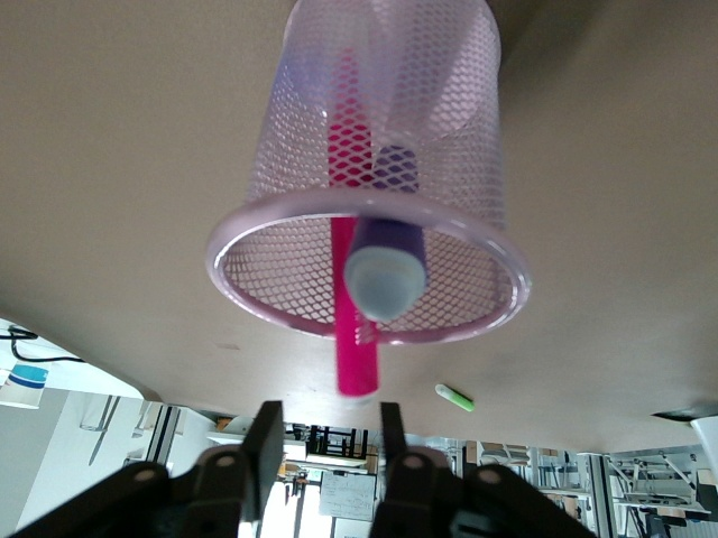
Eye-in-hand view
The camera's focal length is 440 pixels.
Query: Which has the lower depth value, the magenta pen at (x=353, y=335) or the dark purple pen at (x=384, y=262)?
Result: The dark purple pen
Query: For this photo, is the spot at (x=467, y=275) or the spot at (x=467, y=341) closer to the camera?
Result: The spot at (x=467, y=275)
Query: How far are the magenta pen at (x=353, y=335) and the dark purple pen at (x=384, y=262) from each other in inches?
Result: 2.2 inches
Query: Which one is deeper in the image, the spot at (x=393, y=520) or the spot at (x=260, y=380)?
Result: The spot at (x=260, y=380)
Query: For this image, determine the depth of the spot at (x=29, y=192). Give it in inches.
Result: 10.8 inches
Query: How far away from the viewer does the spot at (x=656, y=284) sit in inches?
Result: 11.9 inches
Query: Distance, the spot at (x=393, y=520) to the spot at (x=29, y=192) in inches?
Result: 12.0 inches
